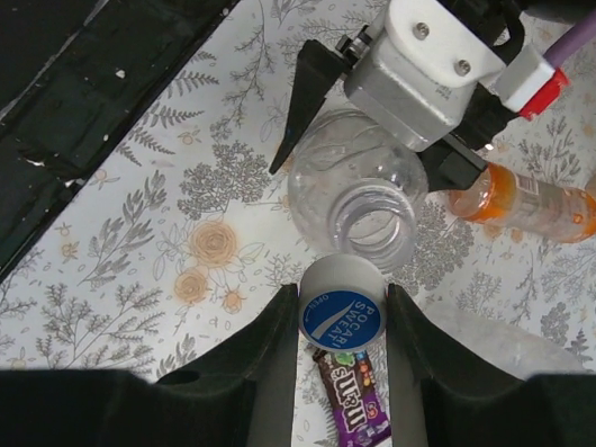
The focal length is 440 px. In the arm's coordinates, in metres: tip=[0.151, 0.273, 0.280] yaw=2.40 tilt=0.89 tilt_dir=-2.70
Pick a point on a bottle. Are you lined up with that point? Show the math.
Bottle: at (504, 197)
Going straight down, the gripper lands at: (344, 296)
Error right in the picture: about 0.257 m
Error up in the picture: about 0.041 m
Picture right, in the arm's axes = (cos(yaw), sin(yaw)) = (cos(2.40), sin(2.40)) = (-0.737, 0.675)
Picture up, in the arm's axes = (-sin(yaw), cos(yaw)) = (-0.675, -0.737)
Move = error right * picture right + error up * picture up = 0.257 * (-0.737, 0.675) + 0.041 * (-0.675, -0.737) = (-0.217, 0.143) m
Target = tip + move = (0.151, 0.273) + (-0.217, 0.143) = (-0.066, 0.416) m
Length of the move = sqrt((-0.217)^2 + 0.143^2) = 0.260 m
Lined up (within 0.02 m)? 0.260 >= 0.02, so no
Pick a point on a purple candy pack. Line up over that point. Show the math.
Purple candy pack: at (346, 372)
Going straight down, the gripper lands at: (344, 296)
Error right in the picture: about 0.113 m
Error up in the picture: about -0.128 m
Picture right, in the arm's axes = (cos(yaw), sin(yaw)) = (cos(2.40), sin(2.40)) = (-0.737, 0.675)
Picture up, in the arm's axes = (-sin(yaw), cos(yaw)) = (-0.675, -0.737)
Move = error right * picture right + error up * picture up = 0.113 * (-0.737, 0.675) + (-0.128) * (-0.675, -0.737) = (0.003, 0.171) m
Target = tip + move = (0.151, 0.273) + (0.003, 0.171) = (0.154, 0.444) m
Length of the move = sqrt(0.003^2 + 0.171^2) = 0.171 m
Lined up before moving (within 0.02 m)? 0.171 >= 0.02, so no
